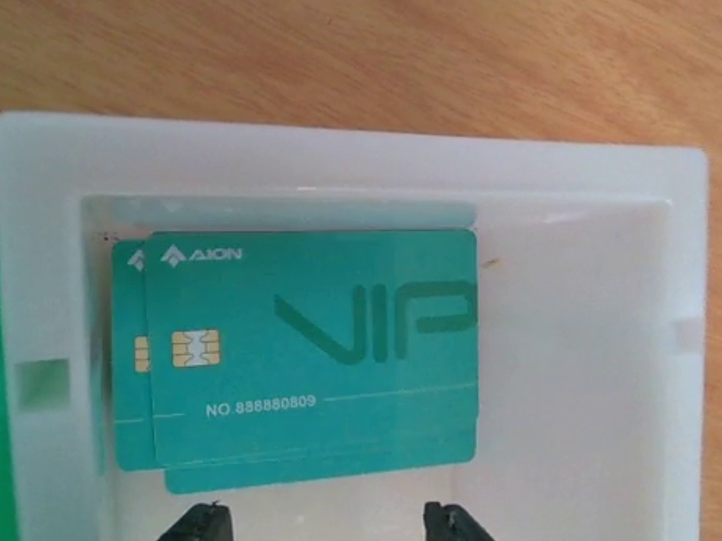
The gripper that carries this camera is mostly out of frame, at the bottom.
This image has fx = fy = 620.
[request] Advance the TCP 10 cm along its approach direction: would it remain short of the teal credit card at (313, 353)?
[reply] no
